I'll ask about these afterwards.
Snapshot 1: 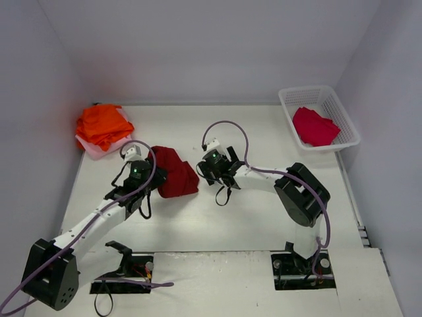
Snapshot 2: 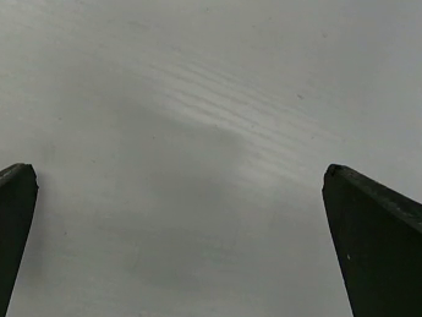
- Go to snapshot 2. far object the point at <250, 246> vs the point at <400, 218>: The point at <250, 246>.
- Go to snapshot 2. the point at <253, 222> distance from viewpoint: 0.19 m.
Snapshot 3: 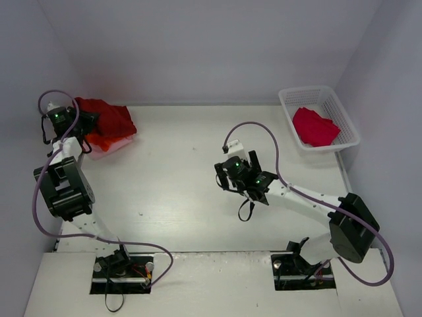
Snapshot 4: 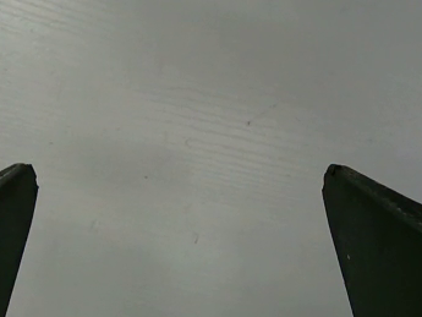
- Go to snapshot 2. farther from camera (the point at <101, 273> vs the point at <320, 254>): The point at <320, 254>.
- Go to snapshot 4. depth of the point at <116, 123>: 0.24 m.
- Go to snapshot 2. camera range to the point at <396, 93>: 0.20 m.
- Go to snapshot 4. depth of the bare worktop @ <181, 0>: 0.25 m.
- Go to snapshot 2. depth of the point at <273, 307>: 0.20 m.
